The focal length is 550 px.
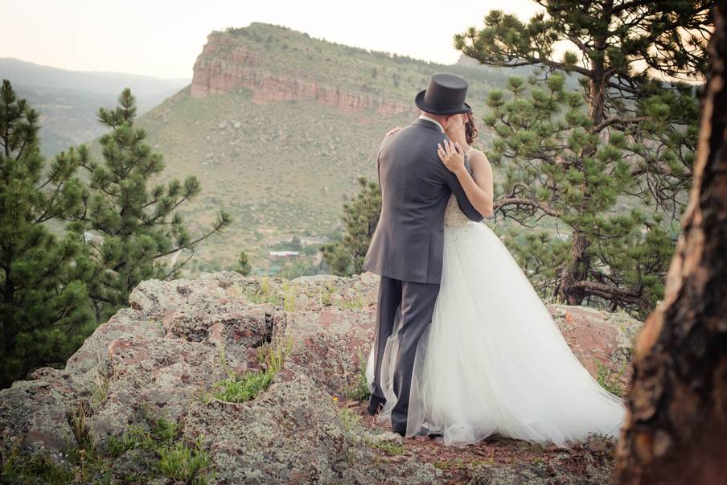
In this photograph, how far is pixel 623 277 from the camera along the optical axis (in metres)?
8.99

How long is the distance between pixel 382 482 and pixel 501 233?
10.8m

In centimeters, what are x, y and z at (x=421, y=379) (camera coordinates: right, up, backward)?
(36, -86, -349)

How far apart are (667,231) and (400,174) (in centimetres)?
732

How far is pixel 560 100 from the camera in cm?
830

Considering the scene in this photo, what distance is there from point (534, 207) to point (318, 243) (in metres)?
32.2

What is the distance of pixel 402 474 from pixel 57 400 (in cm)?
192

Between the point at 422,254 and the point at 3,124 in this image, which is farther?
the point at 3,124

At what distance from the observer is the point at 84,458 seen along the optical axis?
8.33 ft

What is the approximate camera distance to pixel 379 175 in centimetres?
369

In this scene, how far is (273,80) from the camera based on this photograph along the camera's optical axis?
226ft

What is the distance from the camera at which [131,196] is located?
13.0 meters

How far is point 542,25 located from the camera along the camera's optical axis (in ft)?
28.4

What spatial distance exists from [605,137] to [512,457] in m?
8.79

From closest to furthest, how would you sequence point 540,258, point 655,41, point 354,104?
point 655,41
point 540,258
point 354,104

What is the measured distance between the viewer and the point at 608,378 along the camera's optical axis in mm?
4451

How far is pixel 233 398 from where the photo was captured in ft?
9.70

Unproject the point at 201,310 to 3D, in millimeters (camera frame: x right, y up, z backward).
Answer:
(-1233, -520, -4184)

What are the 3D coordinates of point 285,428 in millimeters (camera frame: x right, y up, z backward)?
(-361, -864, -2559)

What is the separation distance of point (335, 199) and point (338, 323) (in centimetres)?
4562

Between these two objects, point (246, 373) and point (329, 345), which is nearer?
point (246, 373)

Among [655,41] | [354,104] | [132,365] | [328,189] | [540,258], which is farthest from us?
[354,104]

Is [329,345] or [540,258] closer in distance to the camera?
[329,345]
